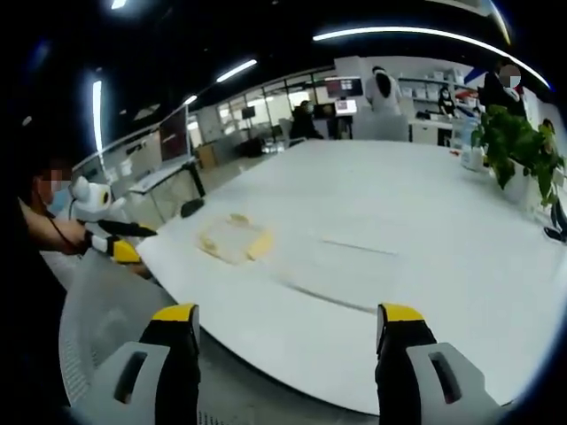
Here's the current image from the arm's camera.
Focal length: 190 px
By my estimate, pixel (247, 189) is 64.1 centimeters from the camera.
As the crow flies, pixel (336, 61) to pixel (362, 358) is 566.4 centimeters.
Measured from the camera, pixel (336, 61) is 357.3 centimeters away.
For pixel (365, 192) versus pixel (362, 358), closer to the camera is pixel (362, 358).
Between pixel (263, 130) and pixel (366, 326), the one that lies farther from the camera is pixel (263, 130).
